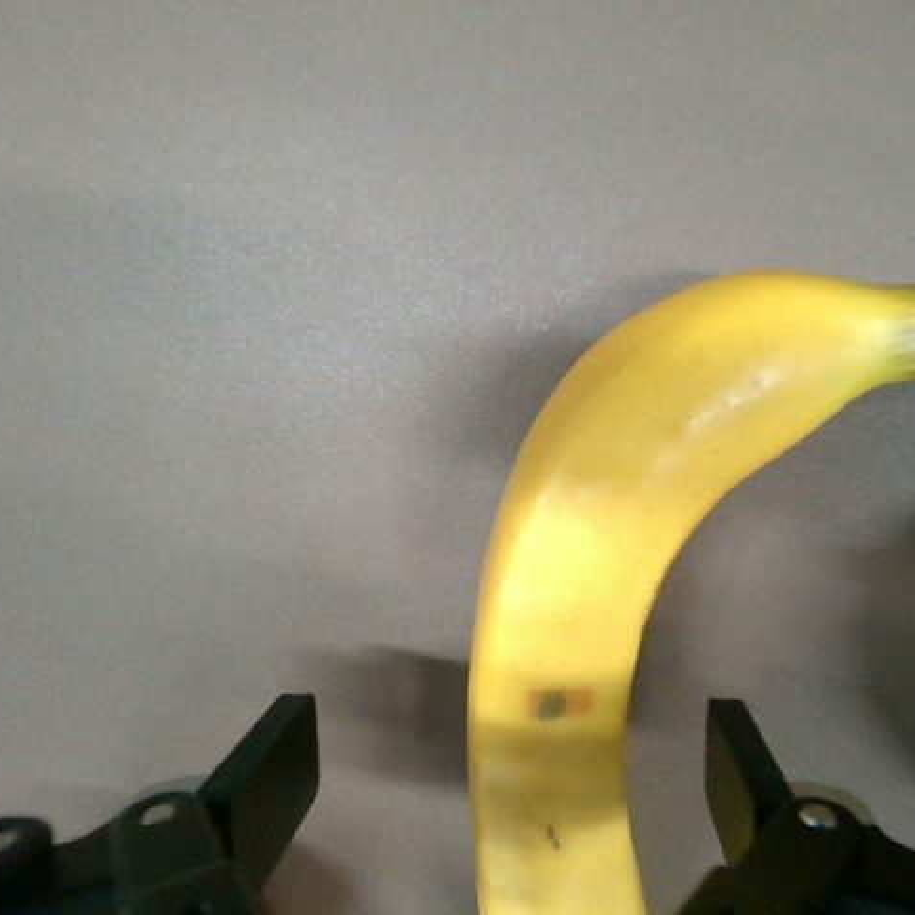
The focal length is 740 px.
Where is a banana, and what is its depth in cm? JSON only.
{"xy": [706, 386], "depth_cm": 13.1}
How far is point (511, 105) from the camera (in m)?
0.158
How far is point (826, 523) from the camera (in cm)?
16.2
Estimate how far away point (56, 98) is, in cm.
16.7
